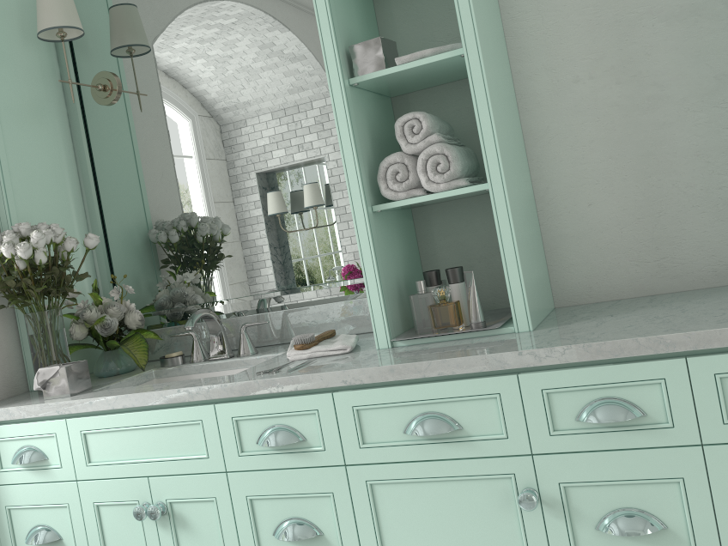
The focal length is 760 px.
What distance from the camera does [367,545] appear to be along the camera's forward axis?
2.20m

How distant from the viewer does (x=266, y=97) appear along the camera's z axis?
9.73 feet

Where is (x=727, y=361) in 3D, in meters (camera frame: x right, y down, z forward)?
(0.85, 0.21, 1.79)

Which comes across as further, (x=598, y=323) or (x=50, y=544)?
(x=50, y=544)

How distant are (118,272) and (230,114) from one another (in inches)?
34.7

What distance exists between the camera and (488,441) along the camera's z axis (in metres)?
2.03

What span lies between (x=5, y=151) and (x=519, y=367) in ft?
7.26

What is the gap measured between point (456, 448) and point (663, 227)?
3.41 feet

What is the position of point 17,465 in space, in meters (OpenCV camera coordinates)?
(-1.21, 0.67, 2.69)

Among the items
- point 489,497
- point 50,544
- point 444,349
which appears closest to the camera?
point 489,497

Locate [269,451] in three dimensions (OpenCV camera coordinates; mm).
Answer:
(-280, 528, 2290)

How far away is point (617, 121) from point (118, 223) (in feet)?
6.87

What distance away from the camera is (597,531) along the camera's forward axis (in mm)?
1956

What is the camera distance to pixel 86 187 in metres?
3.33

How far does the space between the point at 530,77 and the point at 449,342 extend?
0.98m

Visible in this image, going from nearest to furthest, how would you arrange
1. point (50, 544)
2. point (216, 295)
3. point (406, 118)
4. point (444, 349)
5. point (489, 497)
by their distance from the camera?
point (489, 497)
point (444, 349)
point (406, 118)
point (50, 544)
point (216, 295)

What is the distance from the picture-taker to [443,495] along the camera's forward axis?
2.10 metres

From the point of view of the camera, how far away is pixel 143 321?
309 cm

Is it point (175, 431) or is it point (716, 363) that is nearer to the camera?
point (716, 363)

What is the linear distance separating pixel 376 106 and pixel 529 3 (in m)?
0.63

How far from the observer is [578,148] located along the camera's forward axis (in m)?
2.55

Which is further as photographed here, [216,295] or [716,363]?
[216,295]

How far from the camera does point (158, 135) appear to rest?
3.18 metres
